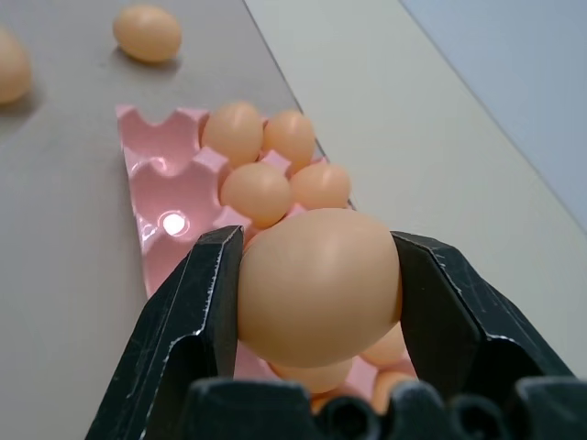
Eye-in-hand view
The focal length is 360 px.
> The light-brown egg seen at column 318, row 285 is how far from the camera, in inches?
3.1 in
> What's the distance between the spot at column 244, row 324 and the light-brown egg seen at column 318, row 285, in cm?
2.0 cm
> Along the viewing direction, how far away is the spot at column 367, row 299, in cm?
8.1 cm
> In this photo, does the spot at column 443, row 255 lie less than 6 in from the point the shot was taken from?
yep
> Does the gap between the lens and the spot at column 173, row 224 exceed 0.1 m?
yep
